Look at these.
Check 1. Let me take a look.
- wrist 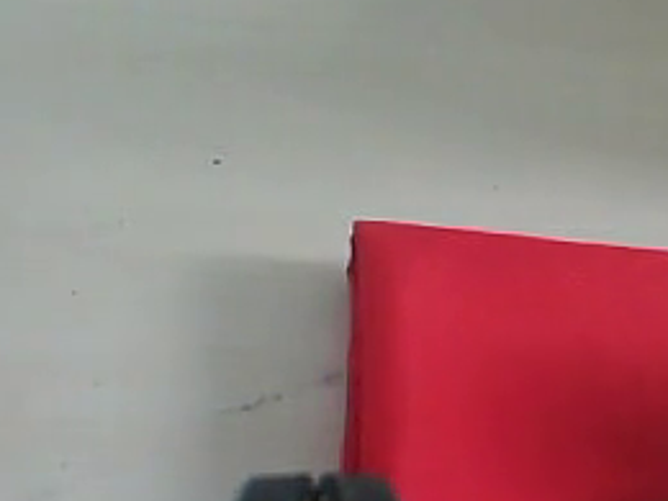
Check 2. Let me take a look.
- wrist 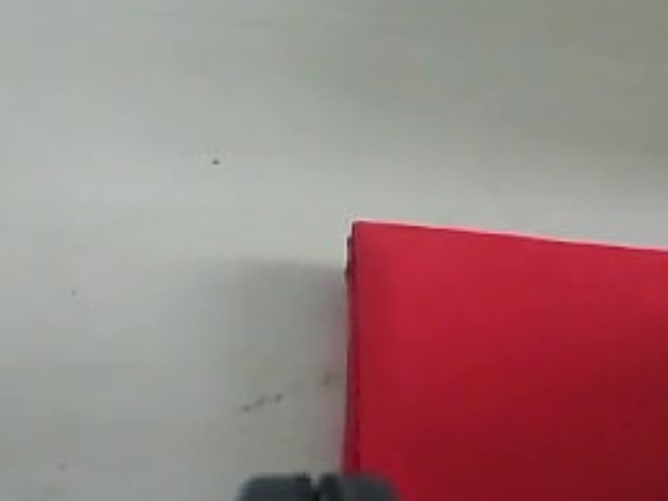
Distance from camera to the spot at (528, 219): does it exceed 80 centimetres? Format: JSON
{"result": false}
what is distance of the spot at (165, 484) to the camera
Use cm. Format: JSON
{"result_cm": 35.5}
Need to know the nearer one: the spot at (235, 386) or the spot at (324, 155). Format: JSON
{"result": "spot at (235, 386)"}
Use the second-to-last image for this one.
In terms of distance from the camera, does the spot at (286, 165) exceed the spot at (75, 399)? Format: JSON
{"result": true}
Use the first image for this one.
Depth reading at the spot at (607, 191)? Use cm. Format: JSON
{"result_cm": 48.6}
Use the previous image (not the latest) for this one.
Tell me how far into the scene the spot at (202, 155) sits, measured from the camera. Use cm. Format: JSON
{"result_cm": 49.4}
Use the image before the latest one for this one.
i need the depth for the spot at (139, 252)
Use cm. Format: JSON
{"result_cm": 44.1}
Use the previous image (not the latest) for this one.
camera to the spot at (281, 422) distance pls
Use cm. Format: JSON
{"result_cm": 37.7}
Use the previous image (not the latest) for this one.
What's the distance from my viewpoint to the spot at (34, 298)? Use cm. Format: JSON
{"result_cm": 41.8}
